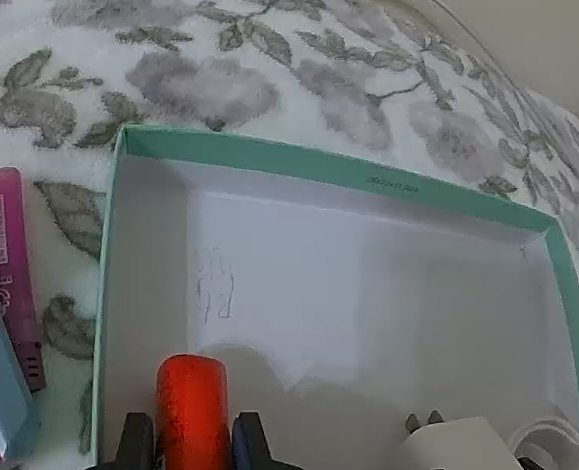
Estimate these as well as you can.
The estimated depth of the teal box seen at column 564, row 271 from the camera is 23.2 cm.
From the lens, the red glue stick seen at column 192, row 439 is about 10.6 cm away.
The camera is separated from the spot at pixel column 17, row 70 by 18.1 cm.
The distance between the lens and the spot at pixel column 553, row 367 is 22.6 cm.
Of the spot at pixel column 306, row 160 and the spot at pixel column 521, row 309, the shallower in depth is the spot at pixel column 306, row 160.
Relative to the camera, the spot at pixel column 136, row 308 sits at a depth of 15.1 cm.
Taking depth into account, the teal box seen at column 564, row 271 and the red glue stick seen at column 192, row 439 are 21.9 cm apart.
